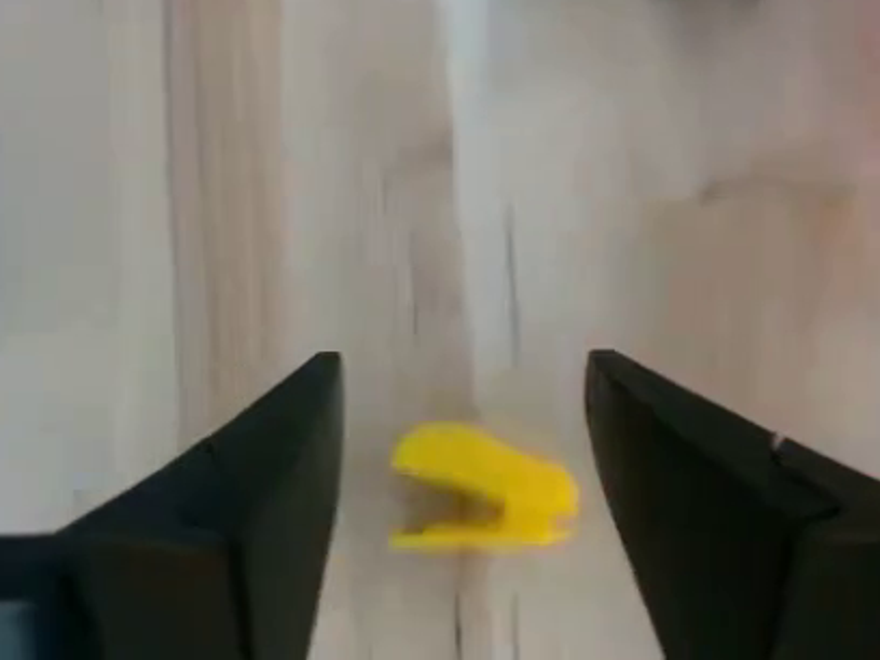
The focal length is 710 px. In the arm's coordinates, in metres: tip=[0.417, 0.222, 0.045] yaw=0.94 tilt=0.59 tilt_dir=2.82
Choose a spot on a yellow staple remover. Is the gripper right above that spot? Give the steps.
Yellow staple remover: at (482, 486)
Where the gripper would land: (507, 397)
Error right in the picture ~ -0.005 m
Error up in the picture ~ -0.019 m
Picture right, in the arm's axes = (cos(yaw), sin(yaw)) = (cos(0.94), sin(0.94)) = (0.590, 0.808)
Picture up, in the arm's axes = (-sin(yaw), cos(yaw)) = (-0.808, 0.590)
Move = error right * picture right + error up * picture up = -0.005 * (0.590, 0.808) + (-0.019) * (-0.808, 0.590) = (0.012, -0.015) m
Target = tip + move = (0.417, 0.222) + (0.012, -0.015) = (0.429, 0.207) m
Distance to move = sqrt(0.012**2 + (-0.015)**2) = 0.019 m
Lined up (within 0.02 m)? 0.019 < 0.02, so yes
